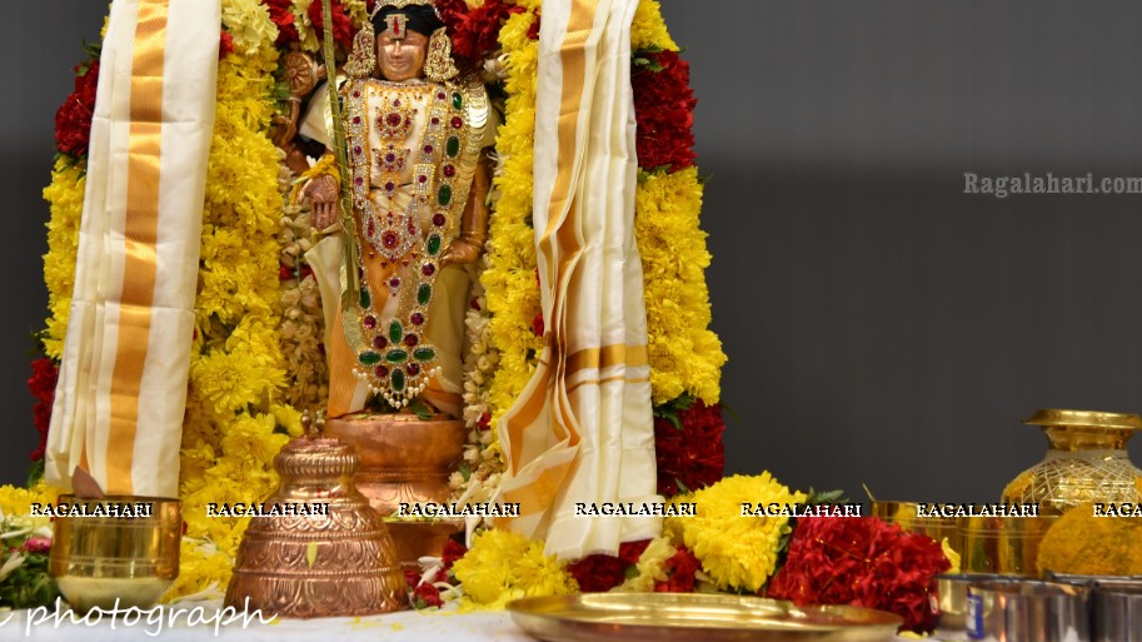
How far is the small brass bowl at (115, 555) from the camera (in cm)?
322.7
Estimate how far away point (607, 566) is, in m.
3.70
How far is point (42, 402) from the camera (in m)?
4.20
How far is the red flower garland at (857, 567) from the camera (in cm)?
331.6
